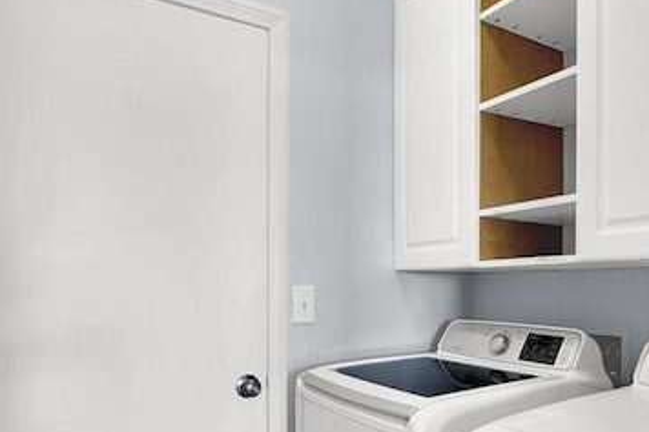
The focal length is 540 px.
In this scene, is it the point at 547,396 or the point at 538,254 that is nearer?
the point at 547,396

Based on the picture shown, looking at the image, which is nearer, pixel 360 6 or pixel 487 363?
pixel 487 363

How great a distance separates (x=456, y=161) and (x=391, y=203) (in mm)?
365

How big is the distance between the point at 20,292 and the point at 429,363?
1215 millimetres

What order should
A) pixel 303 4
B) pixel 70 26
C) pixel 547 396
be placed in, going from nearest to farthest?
pixel 547 396 < pixel 70 26 < pixel 303 4

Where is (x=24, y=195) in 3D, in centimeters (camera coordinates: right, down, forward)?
(-75, -4, 153)

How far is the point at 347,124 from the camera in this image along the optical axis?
198cm

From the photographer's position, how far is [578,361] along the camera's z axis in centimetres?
147

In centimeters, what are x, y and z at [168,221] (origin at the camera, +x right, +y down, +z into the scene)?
(-44, 3, 168)

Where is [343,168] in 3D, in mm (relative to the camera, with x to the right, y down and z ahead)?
(80, -162, 1954)

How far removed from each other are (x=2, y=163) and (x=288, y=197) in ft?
2.51

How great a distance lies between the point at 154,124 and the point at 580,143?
3.92 feet

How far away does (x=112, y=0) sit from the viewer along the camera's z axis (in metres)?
1.69

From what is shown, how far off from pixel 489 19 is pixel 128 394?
1.57 metres

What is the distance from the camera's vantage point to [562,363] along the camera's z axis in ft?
4.92

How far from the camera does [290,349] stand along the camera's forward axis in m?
1.81

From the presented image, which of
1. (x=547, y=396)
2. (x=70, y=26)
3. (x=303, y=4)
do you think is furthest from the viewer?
(x=303, y=4)

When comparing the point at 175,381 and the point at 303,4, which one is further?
the point at 303,4

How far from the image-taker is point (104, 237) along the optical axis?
1600 millimetres

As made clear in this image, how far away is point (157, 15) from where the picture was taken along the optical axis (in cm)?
174

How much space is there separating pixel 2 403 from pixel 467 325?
1.44 m

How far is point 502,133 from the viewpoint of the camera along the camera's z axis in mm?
1721

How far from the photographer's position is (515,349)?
1.69 meters
